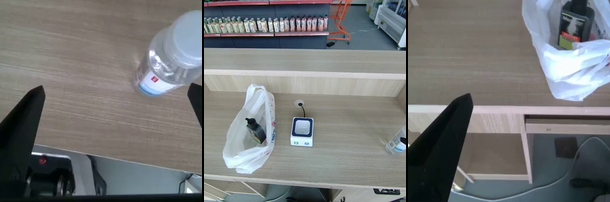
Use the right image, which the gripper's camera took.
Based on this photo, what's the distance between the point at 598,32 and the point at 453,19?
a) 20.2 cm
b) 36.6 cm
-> b) 36.6 cm
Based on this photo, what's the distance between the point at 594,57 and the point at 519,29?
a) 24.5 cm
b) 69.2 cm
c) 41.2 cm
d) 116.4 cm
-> a) 24.5 cm
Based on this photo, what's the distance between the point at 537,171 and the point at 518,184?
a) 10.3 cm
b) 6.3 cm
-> a) 10.3 cm
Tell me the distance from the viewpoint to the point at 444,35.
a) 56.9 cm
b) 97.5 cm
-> a) 56.9 cm
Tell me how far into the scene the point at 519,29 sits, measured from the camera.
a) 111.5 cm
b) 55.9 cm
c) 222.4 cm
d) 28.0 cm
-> b) 55.9 cm
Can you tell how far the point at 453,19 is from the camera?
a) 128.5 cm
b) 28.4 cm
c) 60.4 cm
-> c) 60.4 cm
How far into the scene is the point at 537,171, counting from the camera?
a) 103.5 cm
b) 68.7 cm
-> a) 103.5 cm
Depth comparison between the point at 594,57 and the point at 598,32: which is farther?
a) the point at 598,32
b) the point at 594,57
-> a) the point at 598,32
